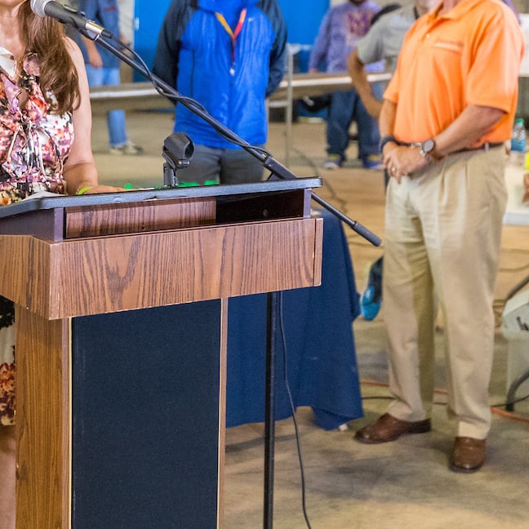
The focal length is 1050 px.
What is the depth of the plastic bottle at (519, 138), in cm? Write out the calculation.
Edges: (518, 117), (518, 165)
Real span ≈ 23.1 cm
Span in the image = 165 − 117 = 48 px
Depth = focal length × real span / span in the image = 1050 × 23.1 / 48 = 505.3 cm
